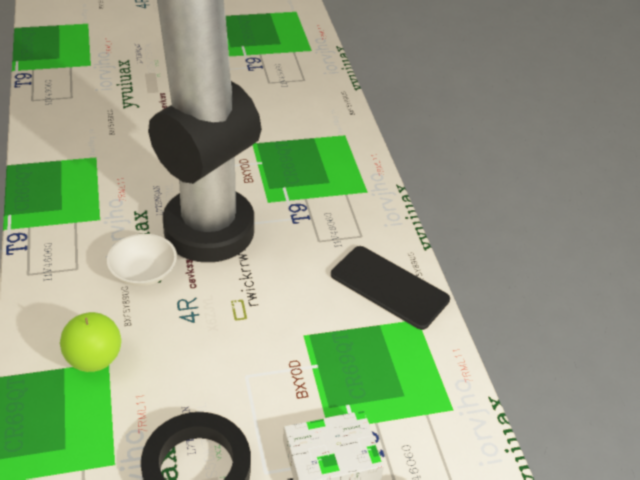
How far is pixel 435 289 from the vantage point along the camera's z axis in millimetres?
1080

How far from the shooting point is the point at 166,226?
1.095 meters

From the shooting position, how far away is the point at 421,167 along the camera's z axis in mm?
2337

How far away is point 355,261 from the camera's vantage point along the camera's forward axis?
110.6 centimetres

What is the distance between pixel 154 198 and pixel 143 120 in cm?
18.4

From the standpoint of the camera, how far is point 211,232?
3.574 ft

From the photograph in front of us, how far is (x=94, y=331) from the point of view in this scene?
3.051 ft

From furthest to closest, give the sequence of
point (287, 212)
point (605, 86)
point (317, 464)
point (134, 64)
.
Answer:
point (605, 86) > point (134, 64) > point (287, 212) > point (317, 464)

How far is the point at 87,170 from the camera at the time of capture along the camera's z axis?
1.213m

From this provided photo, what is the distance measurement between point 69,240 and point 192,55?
1.128 ft

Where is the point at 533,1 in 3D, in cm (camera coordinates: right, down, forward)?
(77.9, -87.0, 305.7)

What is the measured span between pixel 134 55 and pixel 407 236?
1.976ft

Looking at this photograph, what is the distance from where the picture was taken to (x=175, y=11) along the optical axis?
879 mm

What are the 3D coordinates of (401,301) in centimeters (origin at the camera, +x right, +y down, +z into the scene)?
(10.3, 7.8, 106.1)

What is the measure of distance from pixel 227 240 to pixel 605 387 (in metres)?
1.110

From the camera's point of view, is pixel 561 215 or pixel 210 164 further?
pixel 561 215

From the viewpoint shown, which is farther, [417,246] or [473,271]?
[473,271]

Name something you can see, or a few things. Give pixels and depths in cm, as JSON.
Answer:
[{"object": "phone", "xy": [391, 287], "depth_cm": 107.7}]
